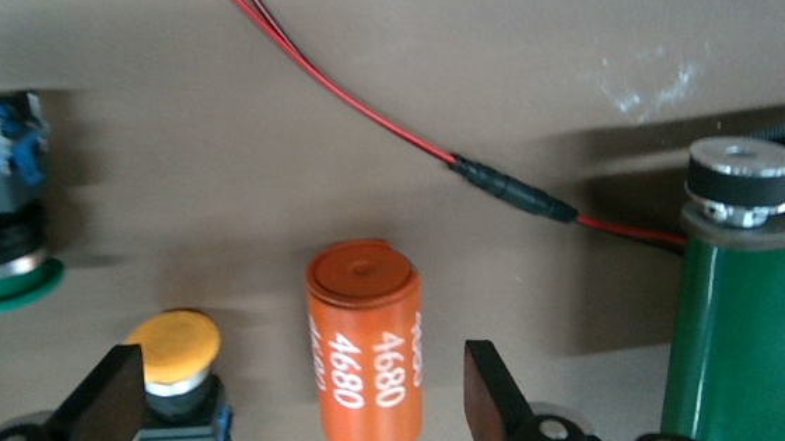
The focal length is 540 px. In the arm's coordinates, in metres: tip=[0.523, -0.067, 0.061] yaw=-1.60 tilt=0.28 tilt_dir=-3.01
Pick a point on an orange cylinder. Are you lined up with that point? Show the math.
Orange cylinder: at (363, 289)
Going straight down, the gripper lands at: (308, 233)
Error right in the image ≈ 0.020 m
Error up in the image ≈ -0.005 m
Image right, in the arm's axes = (cos(yaw), sin(yaw)) = (cos(-1.60), sin(-1.60)) = (-0.029, -1.000)
Image up, in the arm's axes = (-sin(yaw), cos(yaw)) = (1.000, -0.029)
Move = error right * image right + error up * image up = 0.020 * (-0.029, -1.000) + (-0.005) * (1.000, -0.029) = (-0.006, -0.020) m
Goal = tip + move = (0.523, -0.067) + (-0.006, -0.020) = (0.517, -0.087) m
Distance to move = sqrt((-0.006)^2 + (-0.020)^2) = 0.021 m
Lined up (within 0.02 m)? 0.021 >= 0.02, so no
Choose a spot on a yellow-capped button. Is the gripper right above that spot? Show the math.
Yellow-capped button: at (179, 342)
Going straight down, the gripper lands at: (308, 233)
Error right in the image ≈ -0.055 m
Error up in the image ≈ -0.037 m
Image right, in the arm's axes = (cos(yaw), sin(yaw)) = (cos(-1.60), sin(-1.60)) = (-0.029, -1.000)
Image up, in the arm's axes = (-sin(yaw), cos(yaw)) = (1.000, -0.029)
Move = error right * image right + error up * image up = -0.055 * (-0.029, -1.000) + (-0.037) * (1.000, -0.029) = (-0.035, 0.056) m
Goal = tip + move = (0.523, -0.067) + (-0.035, 0.056) = (0.488, -0.011) m
Distance to move = sqrt((-0.035)^2 + 0.056^2) = 0.066 m
Lined up (within 0.02 m)? 0.066 >= 0.02, so no
